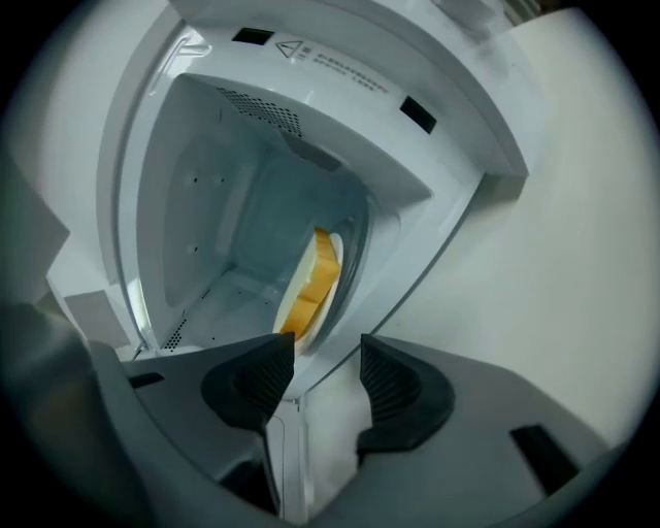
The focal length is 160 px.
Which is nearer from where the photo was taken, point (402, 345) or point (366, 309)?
point (402, 345)

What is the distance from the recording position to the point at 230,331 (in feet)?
0.767

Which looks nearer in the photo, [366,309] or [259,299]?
[366,309]

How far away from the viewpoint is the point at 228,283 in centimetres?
31.9

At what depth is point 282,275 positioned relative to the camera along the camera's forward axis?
15.42 inches

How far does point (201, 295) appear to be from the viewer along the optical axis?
25.1cm

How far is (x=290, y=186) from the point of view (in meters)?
0.306

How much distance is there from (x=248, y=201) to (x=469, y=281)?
1.254 ft

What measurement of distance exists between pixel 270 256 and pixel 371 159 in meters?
0.337

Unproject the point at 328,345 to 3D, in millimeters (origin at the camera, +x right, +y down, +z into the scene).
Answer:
(-2, 81, 138)

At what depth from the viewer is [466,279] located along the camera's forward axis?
9.6 cm

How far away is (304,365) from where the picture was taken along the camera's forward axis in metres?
0.152

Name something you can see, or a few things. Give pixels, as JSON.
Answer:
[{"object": "food", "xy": [316, 278]}]

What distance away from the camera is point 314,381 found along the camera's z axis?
169 mm

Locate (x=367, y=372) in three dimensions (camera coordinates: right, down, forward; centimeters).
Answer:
(2.3, 7.0, 8.4)

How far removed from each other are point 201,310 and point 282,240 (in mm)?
224

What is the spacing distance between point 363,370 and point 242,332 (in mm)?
246

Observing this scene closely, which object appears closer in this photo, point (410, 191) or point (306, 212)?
point (410, 191)
